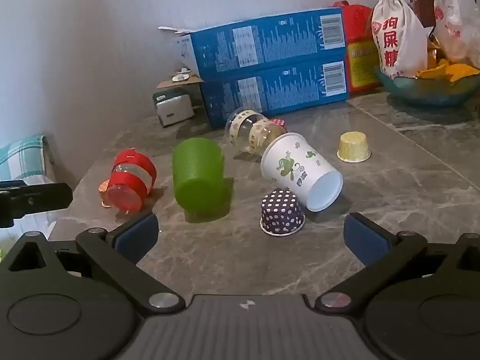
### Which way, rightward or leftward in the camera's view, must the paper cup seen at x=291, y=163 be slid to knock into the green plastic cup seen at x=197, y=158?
leftward

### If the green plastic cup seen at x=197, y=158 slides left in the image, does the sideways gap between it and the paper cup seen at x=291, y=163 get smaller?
no

